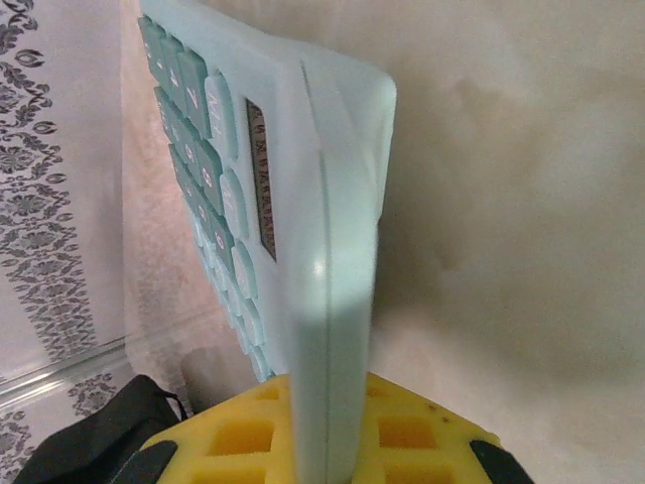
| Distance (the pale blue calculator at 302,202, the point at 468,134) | 5cm |
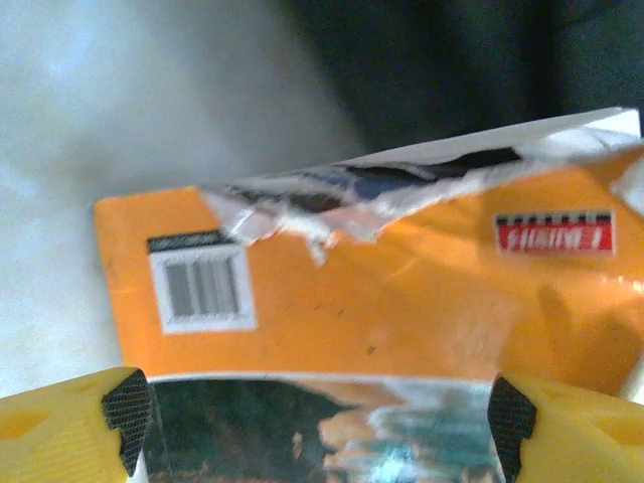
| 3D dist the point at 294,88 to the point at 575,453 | 18cm |
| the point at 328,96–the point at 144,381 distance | 16cm |
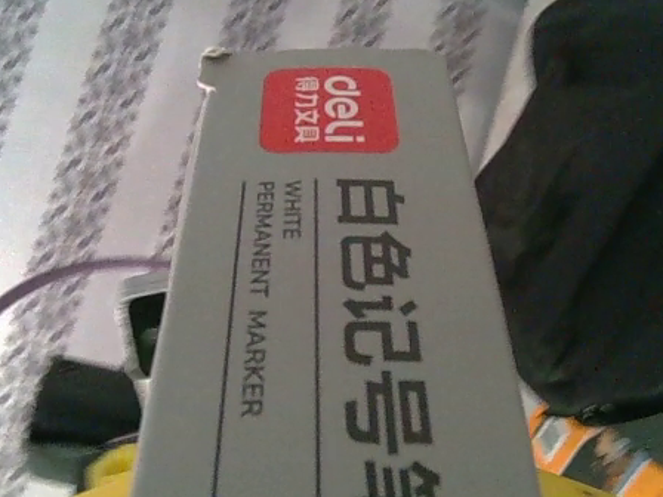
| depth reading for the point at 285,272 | 6cm |
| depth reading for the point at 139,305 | 25cm |
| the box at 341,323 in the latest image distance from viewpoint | 6cm |
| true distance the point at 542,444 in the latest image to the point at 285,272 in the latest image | 49cm |
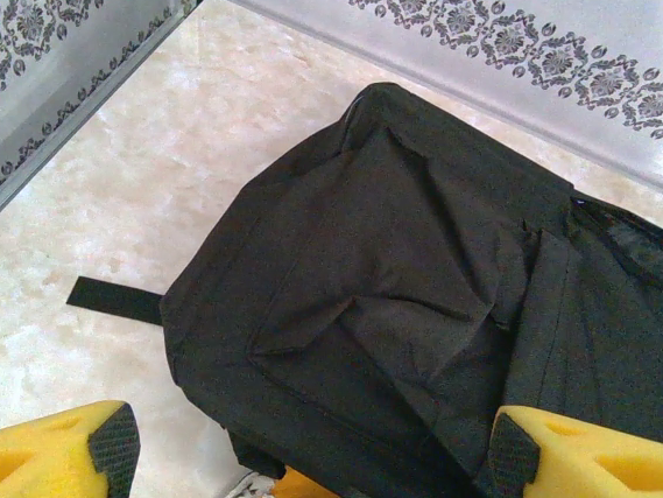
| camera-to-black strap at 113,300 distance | 36cm |
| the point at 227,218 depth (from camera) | 32cm |
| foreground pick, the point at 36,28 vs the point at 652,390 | the point at 652,390 |
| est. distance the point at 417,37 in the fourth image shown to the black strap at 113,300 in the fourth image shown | 45cm |
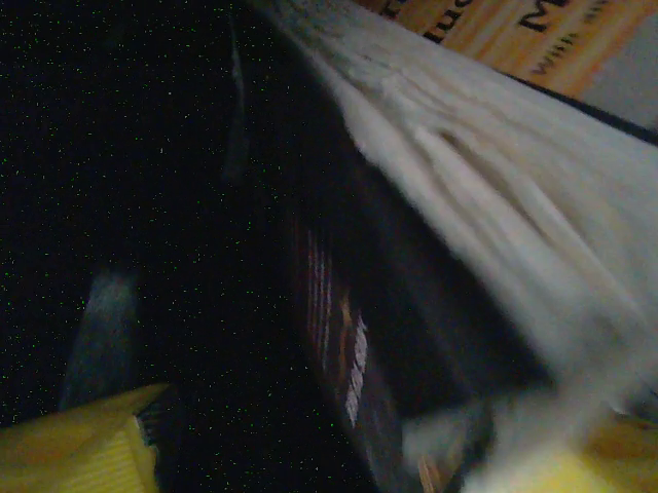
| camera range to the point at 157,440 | 8cm |
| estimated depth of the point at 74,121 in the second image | 15cm |
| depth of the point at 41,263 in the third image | 70cm |
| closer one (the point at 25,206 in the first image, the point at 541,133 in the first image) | the point at 541,133 in the first image |
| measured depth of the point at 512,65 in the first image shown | 7cm |
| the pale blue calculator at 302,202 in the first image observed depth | 5cm |
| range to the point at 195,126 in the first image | 11cm |
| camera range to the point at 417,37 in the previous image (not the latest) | 56cm |
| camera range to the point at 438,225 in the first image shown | 9cm |
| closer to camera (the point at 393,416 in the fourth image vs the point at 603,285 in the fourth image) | the point at 393,416 in the fourth image |
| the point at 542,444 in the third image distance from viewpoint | 49cm |
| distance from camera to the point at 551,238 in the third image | 38cm |
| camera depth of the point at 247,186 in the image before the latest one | 35cm |
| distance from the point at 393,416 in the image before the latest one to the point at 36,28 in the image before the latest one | 44cm |
